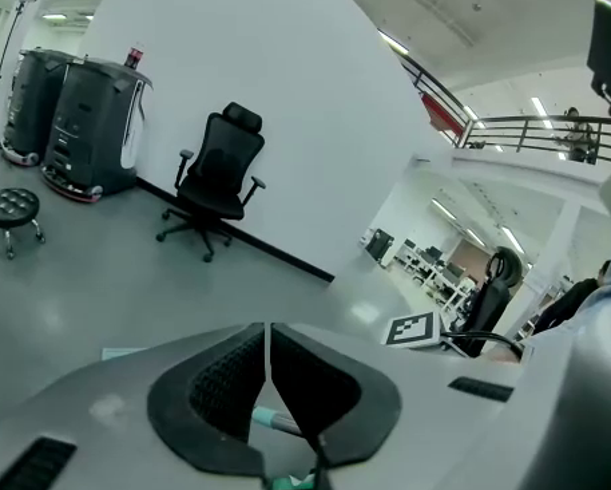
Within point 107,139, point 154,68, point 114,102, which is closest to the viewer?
point 114,102

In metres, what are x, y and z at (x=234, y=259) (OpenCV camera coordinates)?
(-0.597, 0.127, 1.644)

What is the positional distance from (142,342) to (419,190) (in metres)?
5.71

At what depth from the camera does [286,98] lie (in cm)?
145.4

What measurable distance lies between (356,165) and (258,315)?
4.971 ft

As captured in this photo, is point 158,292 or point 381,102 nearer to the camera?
point 158,292

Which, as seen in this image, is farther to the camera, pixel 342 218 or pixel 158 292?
pixel 342 218

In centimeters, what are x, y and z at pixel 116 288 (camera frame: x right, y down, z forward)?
(-94.1, 25.1, 75.1)

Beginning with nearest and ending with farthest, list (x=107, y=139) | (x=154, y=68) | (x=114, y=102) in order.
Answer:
(x=114, y=102)
(x=107, y=139)
(x=154, y=68)

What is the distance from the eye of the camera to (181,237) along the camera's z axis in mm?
1425

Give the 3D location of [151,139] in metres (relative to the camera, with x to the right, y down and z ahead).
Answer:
(-1.394, -0.976, 1.374)

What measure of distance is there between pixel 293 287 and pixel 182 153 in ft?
4.65

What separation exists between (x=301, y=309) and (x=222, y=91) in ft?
6.40

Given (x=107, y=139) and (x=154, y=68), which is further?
(x=154, y=68)

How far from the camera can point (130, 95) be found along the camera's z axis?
890mm

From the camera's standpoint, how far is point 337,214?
198.1cm

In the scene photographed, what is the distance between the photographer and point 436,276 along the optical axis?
6195 mm

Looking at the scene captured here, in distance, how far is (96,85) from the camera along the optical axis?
24.59 inches

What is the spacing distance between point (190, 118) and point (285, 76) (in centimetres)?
90.9

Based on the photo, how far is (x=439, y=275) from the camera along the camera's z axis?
5921mm

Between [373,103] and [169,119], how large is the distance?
1.86 metres

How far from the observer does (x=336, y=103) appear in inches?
60.38

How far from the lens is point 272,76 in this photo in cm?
135.0
